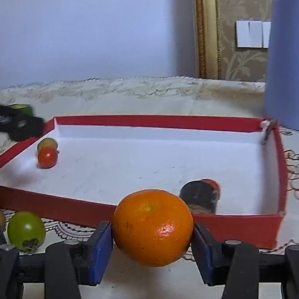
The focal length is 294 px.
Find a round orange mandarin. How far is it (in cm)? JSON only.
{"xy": [153, 227], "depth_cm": 12.3}
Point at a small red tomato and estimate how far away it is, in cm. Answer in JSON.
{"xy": [47, 157], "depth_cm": 34.8}
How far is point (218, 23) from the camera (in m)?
0.845
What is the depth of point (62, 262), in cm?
8.1
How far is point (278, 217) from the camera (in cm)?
19.4
